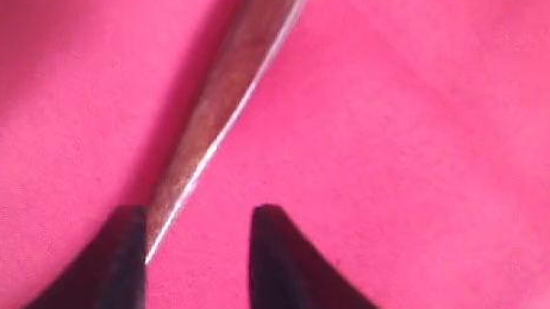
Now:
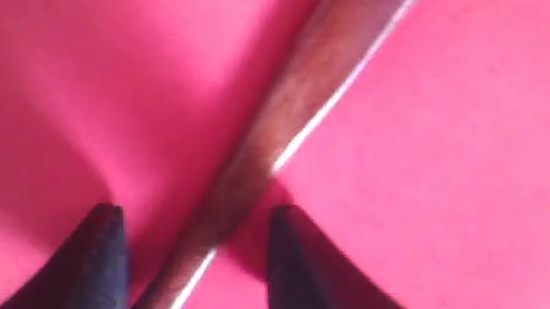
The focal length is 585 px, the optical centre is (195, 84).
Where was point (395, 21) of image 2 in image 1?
[270, 57]
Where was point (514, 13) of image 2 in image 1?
[351, 45]
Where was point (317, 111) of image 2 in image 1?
[224, 123]
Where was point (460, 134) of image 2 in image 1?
[326, 132]
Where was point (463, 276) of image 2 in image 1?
[344, 236]
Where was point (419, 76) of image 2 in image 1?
[293, 93]
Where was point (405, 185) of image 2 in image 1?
[293, 172]
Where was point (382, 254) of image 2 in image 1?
hidden
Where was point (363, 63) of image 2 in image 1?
[252, 87]
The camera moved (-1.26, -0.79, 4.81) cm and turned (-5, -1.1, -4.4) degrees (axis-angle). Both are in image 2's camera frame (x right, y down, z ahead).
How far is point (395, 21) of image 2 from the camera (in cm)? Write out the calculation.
In image 1: (270, 57)
Lens distortion: small
Corrected for the turn = (270, 57) rotated by (5, 1.1, 4.4) degrees = (286, 12)
Parallax in x = 286 - 395 = -109 px
Pixels from centre = 286 - 195 = 91 px
Depth = (focal length * move right - pixels from centre * move ahead) / parallax = (585 * (-1.26) - 91 * 4.81) / (-109) = (-737.1 - 437.71) / (-109) = -1174.81 / (-109) = 10.8 cm
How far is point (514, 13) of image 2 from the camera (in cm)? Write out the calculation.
In image 1: (351, 45)
Lens distortion: small
Corrected for the turn = (351, 45) rotated by (5, 1.1, 4.4) degrees = (369, 6)
Parallax in x = 369 - 514 = -145 px
Pixels from centre = 369 - 195 = 174 px
Depth = (focal length * move right - pixels from centre * move ahead) / parallax = (585 * (-1.26) - 174 * 4.81) / (-145) = (-737.1 - 836.94) / (-145) = -1574.04 / (-145) = 10.9 cm
